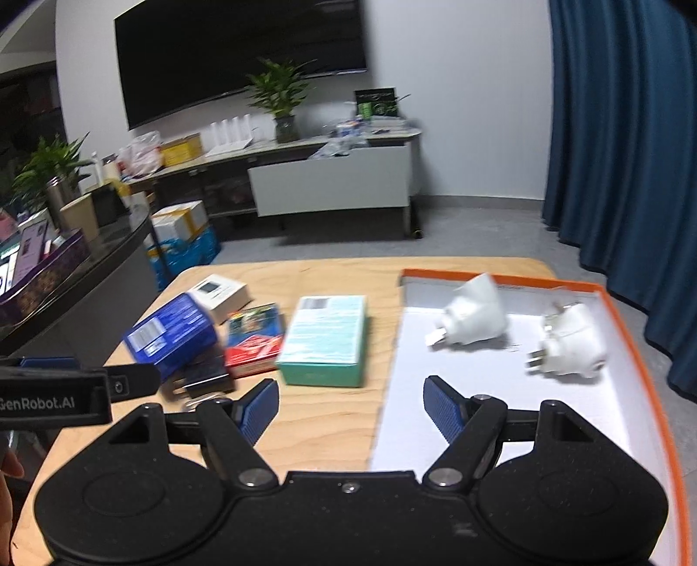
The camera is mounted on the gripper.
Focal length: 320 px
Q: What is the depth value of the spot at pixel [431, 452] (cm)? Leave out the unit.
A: 22
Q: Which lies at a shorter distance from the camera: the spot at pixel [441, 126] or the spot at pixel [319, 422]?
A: spot at pixel [319, 422]
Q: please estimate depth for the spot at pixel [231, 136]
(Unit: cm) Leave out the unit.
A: 140
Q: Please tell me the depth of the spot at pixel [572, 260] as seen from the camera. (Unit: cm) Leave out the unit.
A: 113
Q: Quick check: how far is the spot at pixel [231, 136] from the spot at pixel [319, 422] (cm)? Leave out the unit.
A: 160
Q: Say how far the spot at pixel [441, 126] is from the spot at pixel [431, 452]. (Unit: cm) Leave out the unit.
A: 155
